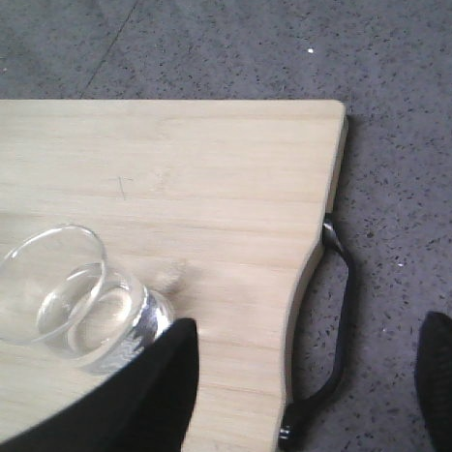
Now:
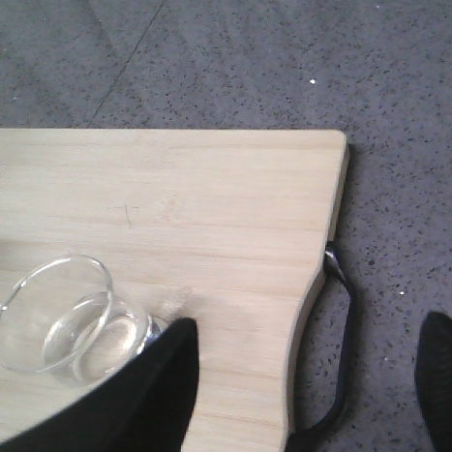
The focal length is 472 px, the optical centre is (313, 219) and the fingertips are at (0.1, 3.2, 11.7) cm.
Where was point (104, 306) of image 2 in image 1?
[98, 277]
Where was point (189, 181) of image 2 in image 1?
[184, 153]
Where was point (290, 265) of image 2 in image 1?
[288, 237]
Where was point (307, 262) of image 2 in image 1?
[305, 234]
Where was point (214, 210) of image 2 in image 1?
[210, 182]
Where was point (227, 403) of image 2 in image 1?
[225, 373]
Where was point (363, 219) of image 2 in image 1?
[362, 191]
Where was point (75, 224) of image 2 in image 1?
[69, 196]
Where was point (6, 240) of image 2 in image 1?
out of view
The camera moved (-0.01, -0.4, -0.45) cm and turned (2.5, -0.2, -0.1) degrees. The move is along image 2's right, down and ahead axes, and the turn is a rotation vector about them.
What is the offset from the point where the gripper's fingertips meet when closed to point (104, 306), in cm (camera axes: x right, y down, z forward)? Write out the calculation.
Same point in image 1: (98, 277)
Lens distortion: small
Corrected for the turn = (98, 277) rotated by (-2.5, 0.2, 0.1) degrees = (99, 298)
Parallax in y = 298 − 306 = -8 px, too small to triangulate
Depth by eye ≈ 21.8 cm
Right of the camera = (x − centre x) × depth / focal length = (104 − 313) × 21.8 / 472 = -9.7 cm
Down from the camera = (y − centre y) × depth / focal length = (306 − 219) × 21.8 / 472 = 4.0 cm
Offset = (right, down, depth) − fingertips = (-9.7, 4.0, 21.8) − (0.1, 3.2, 11.7) = (-9.8, 0.8, 10.1) cm
Between the fingers? no
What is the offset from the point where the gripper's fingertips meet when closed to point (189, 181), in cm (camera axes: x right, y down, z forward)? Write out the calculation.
Same point in image 1: (184, 153)
Lens distortion: small
Corrected for the turn = (184, 153) rotated by (-2.5, 0.2, 0.1) degrees = (187, 174)
Parallax in y = 174 − 181 = -7 px, too small to triangulate
Depth by eye ≈ 29.5 cm
Right of the camera = (x − centre x) × depth / focal length = (189 − 313) × 29.5 / 472 = -7.8 cm
Down from the camera = (y − centre y) × depth / focal length = (181 − 219) × 29.5 / 472 = -2.4 cm
Offset = (right, down, depth) − fingertips = (-7.8, -2.4, 29.5) − (0.1, 3.2, 11.7) = (-7.9, -5.6, 17.8) cm
Between the fingers? no
